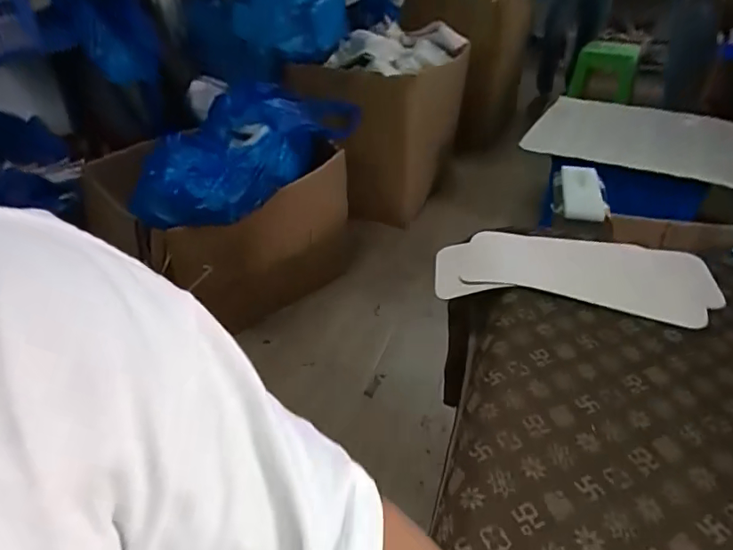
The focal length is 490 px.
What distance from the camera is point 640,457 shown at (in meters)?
0.443

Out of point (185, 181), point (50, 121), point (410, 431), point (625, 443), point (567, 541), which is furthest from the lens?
point (50, 121)

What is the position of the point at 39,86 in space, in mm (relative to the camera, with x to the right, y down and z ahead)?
(-1037, -597, 1587)

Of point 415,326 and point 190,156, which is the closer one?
point 190,156

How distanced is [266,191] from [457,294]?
29.18 inches

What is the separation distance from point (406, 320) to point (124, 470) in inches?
72.19

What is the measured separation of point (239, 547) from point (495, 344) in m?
0.402

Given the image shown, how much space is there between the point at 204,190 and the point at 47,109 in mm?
913

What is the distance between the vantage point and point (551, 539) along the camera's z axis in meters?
0.384

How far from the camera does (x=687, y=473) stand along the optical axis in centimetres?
42.9

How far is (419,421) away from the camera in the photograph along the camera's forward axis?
139.7 centimetres

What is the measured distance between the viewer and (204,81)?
1.804m

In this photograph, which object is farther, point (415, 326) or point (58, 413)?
point (415, 326)

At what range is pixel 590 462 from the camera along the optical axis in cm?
43.9

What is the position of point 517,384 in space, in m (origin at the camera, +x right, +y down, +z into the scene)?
(0.156, 0.114, 0.509)

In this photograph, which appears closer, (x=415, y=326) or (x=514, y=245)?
(x=514, y=245)

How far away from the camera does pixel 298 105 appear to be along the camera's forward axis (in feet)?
4.651

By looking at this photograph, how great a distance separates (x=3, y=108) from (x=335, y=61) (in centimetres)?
103.8

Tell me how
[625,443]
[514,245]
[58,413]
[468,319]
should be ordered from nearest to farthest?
1. [58,413]
2. [625,443]
3. [514,245]
4. [468,319]

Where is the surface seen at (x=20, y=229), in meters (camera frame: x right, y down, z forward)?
(-0.114, -0.015, 0.165)

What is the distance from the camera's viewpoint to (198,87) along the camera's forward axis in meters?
1.793

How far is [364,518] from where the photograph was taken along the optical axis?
283 millimetres

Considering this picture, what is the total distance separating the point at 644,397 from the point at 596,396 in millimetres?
47
